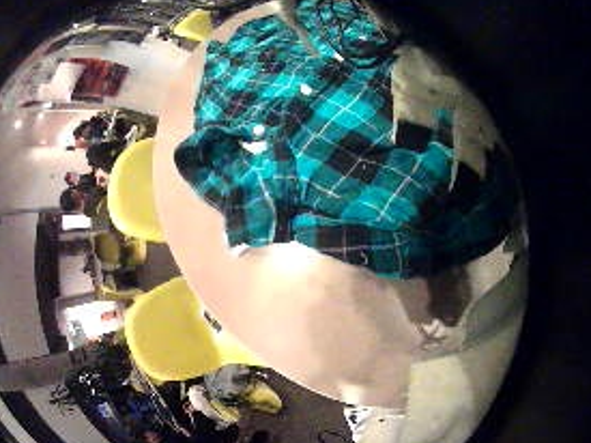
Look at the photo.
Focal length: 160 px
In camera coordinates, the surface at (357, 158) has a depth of 132 millimeters.
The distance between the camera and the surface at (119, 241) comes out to 1381 millimeters.
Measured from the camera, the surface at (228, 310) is 183 millimeters away.
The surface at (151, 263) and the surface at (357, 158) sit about 2784 millimeters from each other.
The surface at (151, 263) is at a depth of 1727 millimeters.
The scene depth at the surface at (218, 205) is 184 millimeters.
